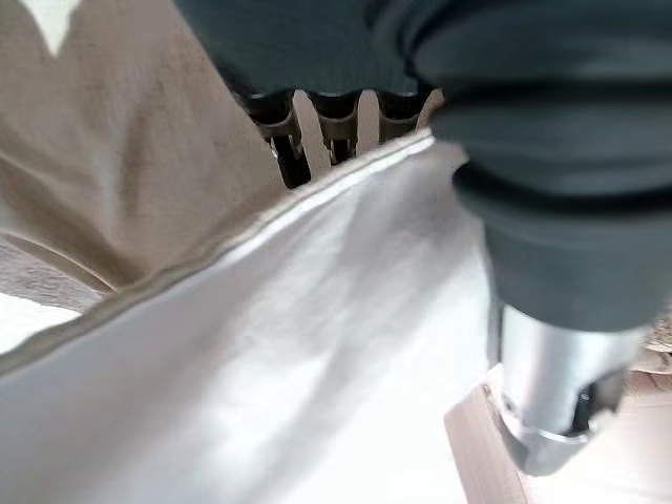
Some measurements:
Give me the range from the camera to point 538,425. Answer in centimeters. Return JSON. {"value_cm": 10.7}
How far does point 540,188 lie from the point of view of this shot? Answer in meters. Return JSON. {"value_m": 0.061}
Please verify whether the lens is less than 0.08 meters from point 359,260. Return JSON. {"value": false}
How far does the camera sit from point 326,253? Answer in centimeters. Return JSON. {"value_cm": 11.0}
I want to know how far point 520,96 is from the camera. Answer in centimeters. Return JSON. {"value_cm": 5.2}
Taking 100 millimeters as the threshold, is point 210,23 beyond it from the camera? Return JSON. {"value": false}
